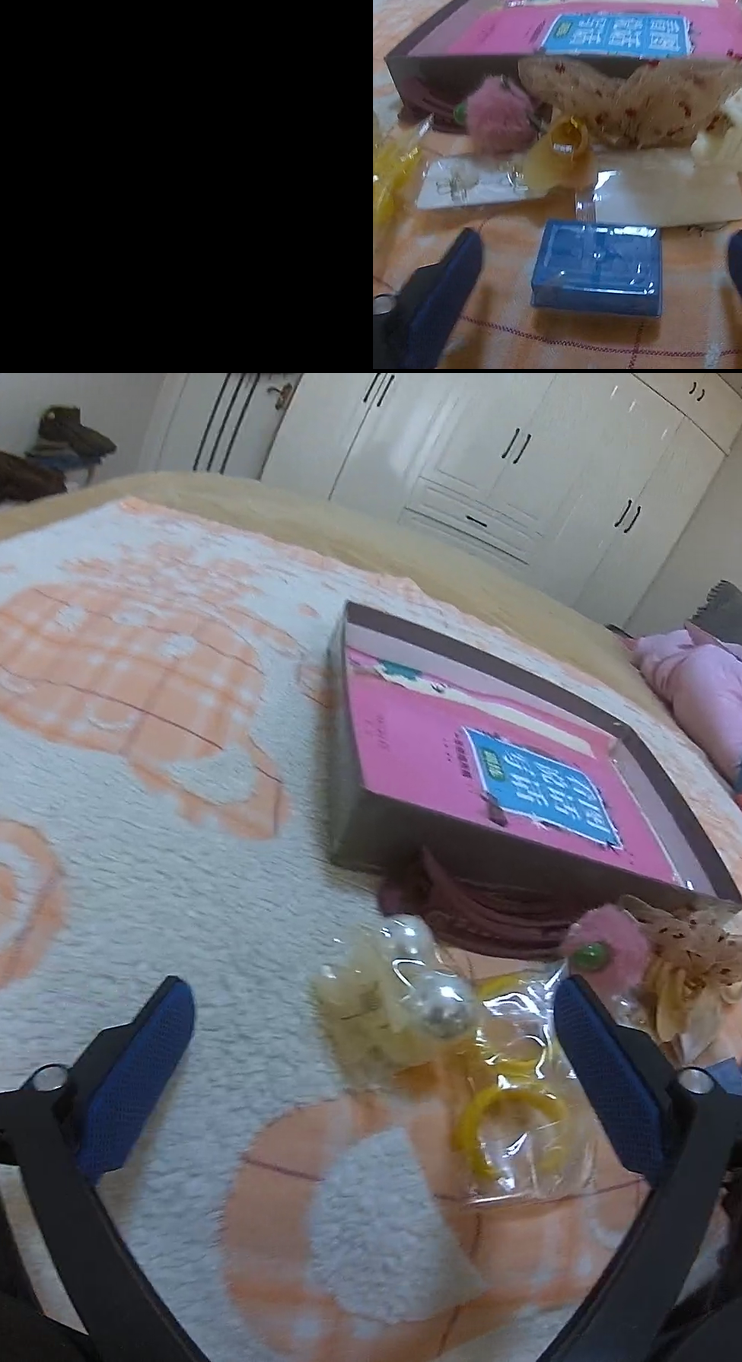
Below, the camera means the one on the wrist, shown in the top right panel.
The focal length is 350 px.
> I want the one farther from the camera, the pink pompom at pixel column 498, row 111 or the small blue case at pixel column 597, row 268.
The pink pompom
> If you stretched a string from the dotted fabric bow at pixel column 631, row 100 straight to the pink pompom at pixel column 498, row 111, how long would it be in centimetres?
Approximately 6.4 centimeters
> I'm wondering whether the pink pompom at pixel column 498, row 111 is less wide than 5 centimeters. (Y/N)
Y
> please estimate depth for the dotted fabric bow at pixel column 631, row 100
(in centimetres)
Approximately 13.4 centimeters
